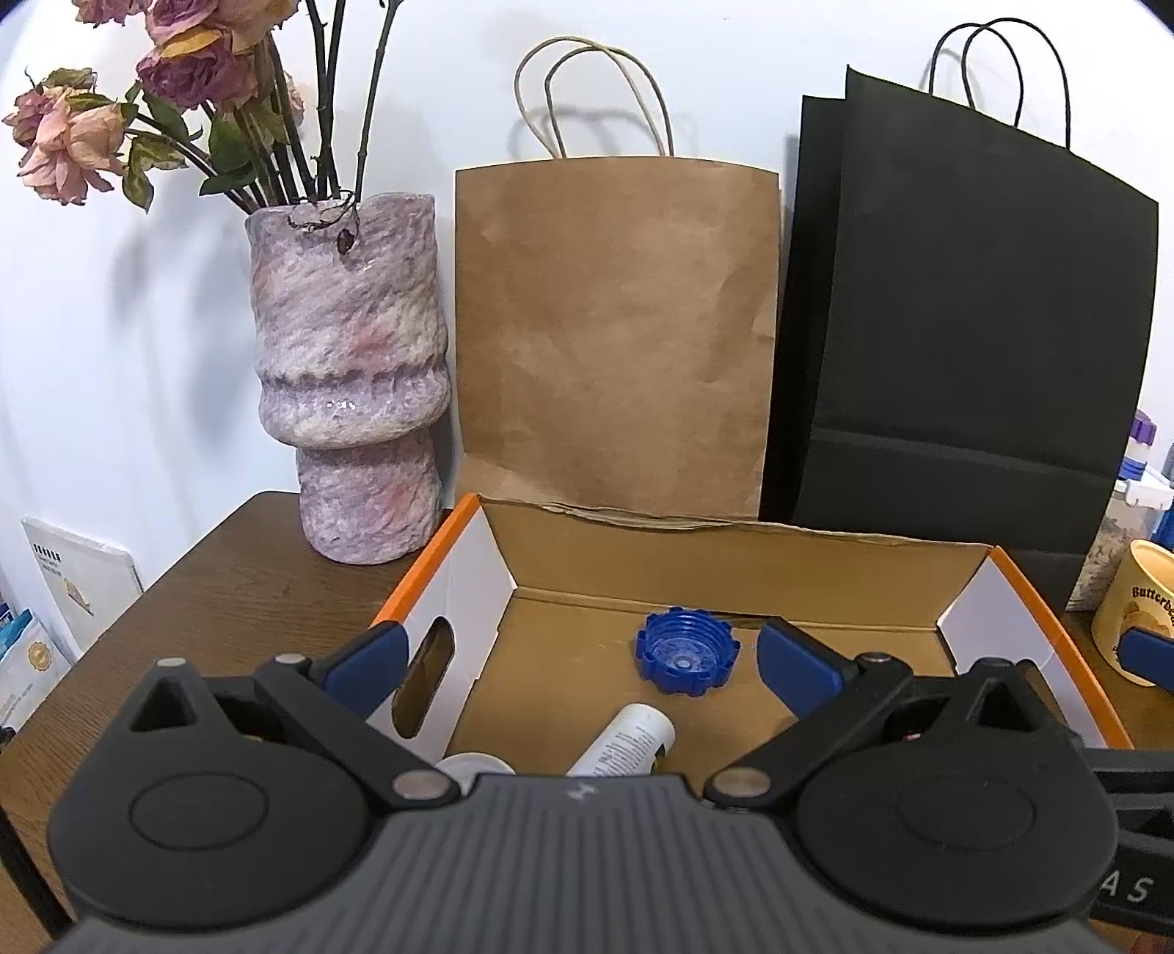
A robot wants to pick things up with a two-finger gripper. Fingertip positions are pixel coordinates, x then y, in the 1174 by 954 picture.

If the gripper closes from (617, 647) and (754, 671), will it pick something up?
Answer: Yes

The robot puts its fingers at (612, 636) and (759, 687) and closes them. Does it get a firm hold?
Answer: Yes

